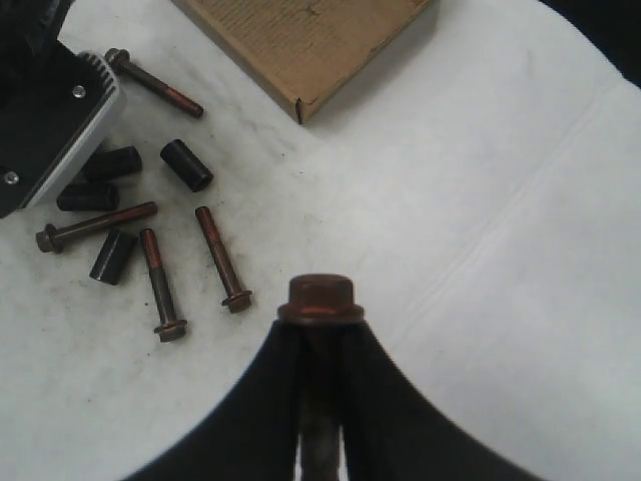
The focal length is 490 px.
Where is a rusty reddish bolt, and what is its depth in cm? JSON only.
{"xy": [172, 330], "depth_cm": 30.9}
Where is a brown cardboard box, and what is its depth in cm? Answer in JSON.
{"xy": [301, 47], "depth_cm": 35.9}
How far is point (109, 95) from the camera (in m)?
0.21
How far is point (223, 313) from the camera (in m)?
0.33
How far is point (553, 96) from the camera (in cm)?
35.6
